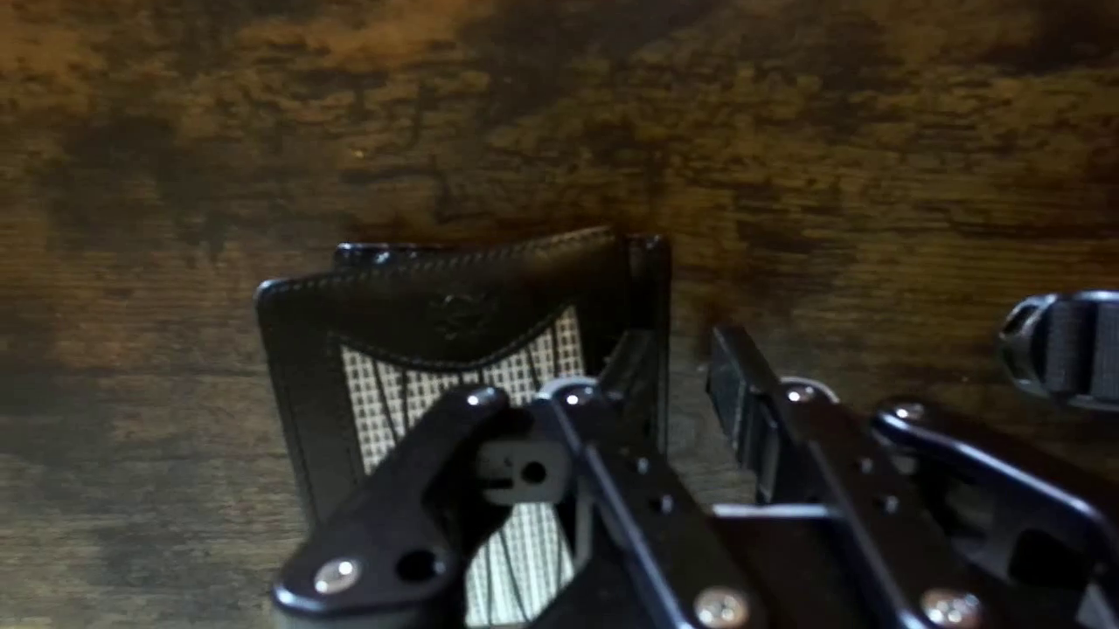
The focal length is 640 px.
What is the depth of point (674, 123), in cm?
16.3
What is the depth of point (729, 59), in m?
0.16
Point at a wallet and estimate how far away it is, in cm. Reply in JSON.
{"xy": [463, 314], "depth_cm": 15.2}
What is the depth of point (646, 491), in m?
0.09
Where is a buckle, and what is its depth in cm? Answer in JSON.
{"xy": [1062, 349], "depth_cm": 14.1}
